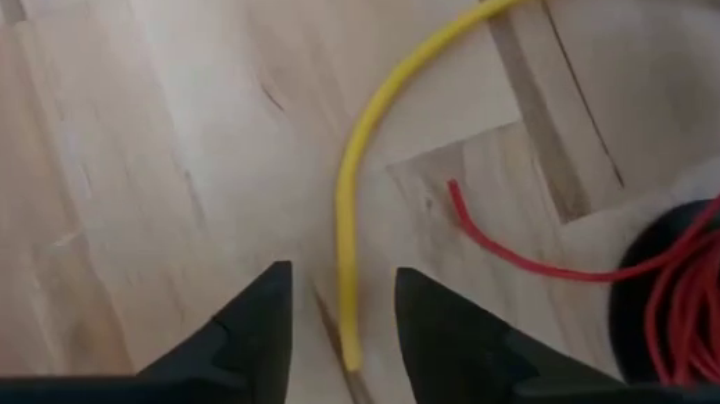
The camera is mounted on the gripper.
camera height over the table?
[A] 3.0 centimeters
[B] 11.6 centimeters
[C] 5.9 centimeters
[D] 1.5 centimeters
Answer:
B
